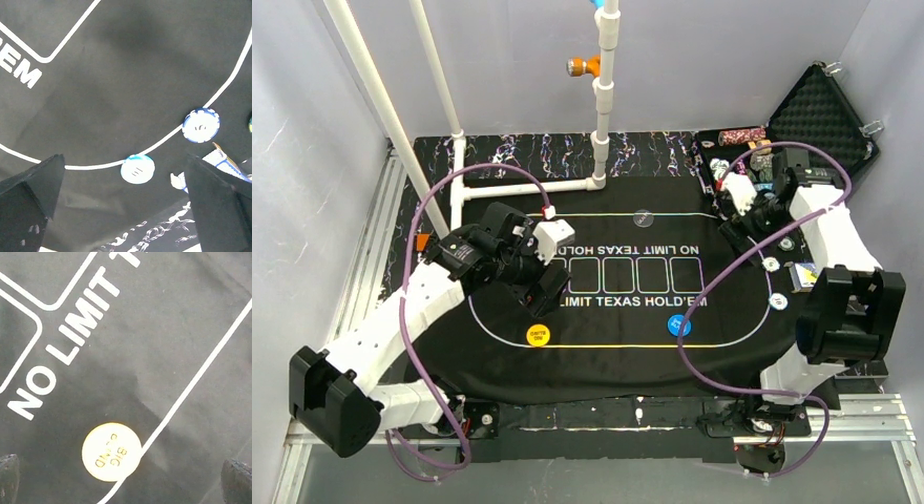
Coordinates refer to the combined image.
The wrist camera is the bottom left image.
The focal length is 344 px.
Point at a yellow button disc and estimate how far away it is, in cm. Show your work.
Pixel: (111, 452)
Edges: (111, 422), (111, 482)
Apparent span = 482 - 422 = 60 px
Actual span ≈ 5.3 cm
Distance = focal length * actual span / apparent span = 344 * 5.3 / 60 = 30.4 cm
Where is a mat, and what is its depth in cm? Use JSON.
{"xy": [238, 293], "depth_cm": 28.0}
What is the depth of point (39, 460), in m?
0.287
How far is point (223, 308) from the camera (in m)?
0.281
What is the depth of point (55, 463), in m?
0.290
